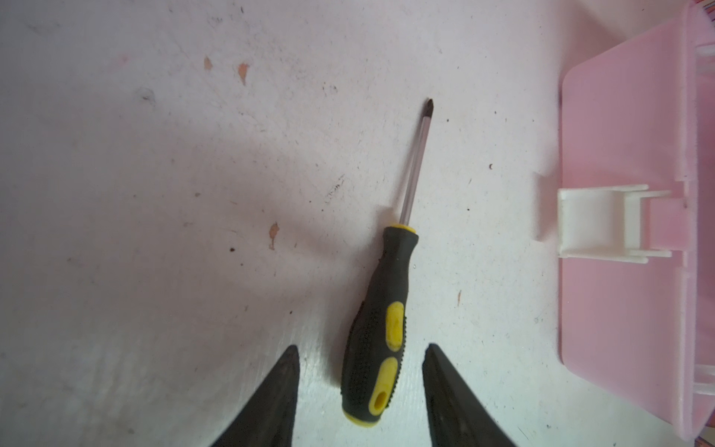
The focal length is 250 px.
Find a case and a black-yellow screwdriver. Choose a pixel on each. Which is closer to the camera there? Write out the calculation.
Case: at (626, 116), depth ≈ 17.7 cm
Black-yellow screwdriver: at (386, 278), depth ≈ 11.9 cm
Depths: 11.9 < 17.7
Closer to the camera: black-yellow screwdriver
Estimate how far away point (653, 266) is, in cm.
16.6
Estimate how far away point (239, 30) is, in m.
0.102
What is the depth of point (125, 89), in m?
0.086
